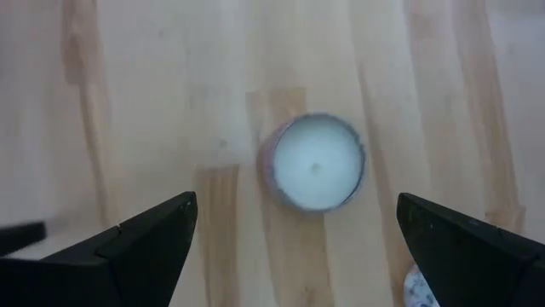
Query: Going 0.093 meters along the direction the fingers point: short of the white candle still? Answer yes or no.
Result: no
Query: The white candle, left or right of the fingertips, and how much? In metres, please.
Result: right: 0.014 meters
